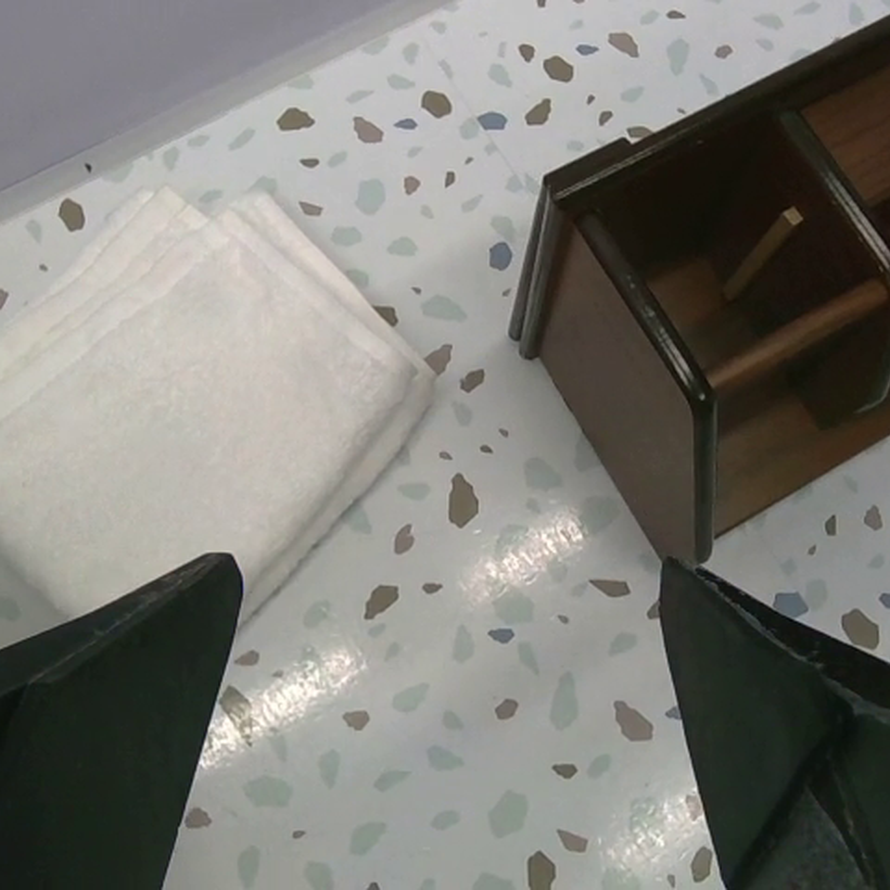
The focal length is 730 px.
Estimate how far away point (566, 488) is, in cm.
34.1
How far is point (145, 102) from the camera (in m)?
0.399
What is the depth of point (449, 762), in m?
0.312
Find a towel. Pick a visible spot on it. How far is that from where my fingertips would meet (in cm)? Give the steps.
Where the fingertips would meet: pixel (446, 570), depth: about 14.8 cm
Towel: pixel (204, 394), depth: about 32.0 cm
Forward = object depth - fingertip depth = 32.0 - 14.8 = 17.2 cm
Right of the fingertips: about -11.7 cm
Down from the fingertips: about -5.0 cm
Straight-line distance = sqrt(forward^2 + right^2 + down^2) = sqrt(17.2^2 + (-11.7)^2 + (-5.0)^2) = 21.4 cm
